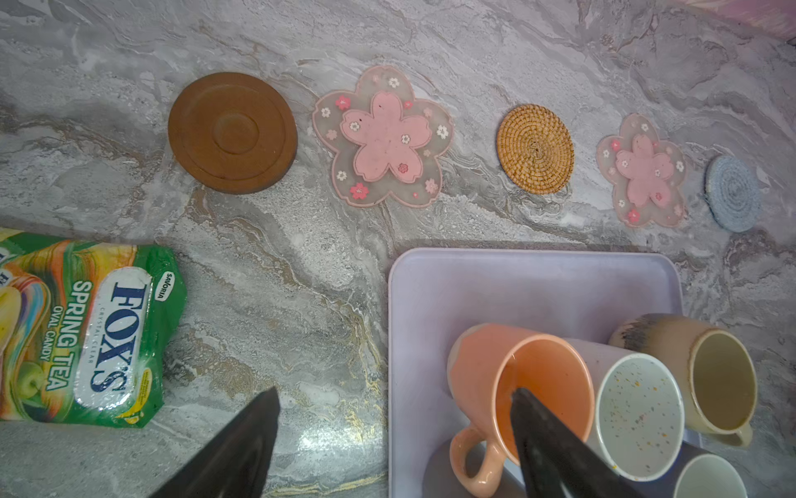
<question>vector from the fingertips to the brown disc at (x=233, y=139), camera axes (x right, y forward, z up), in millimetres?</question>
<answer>-152, 168, 143</answer>
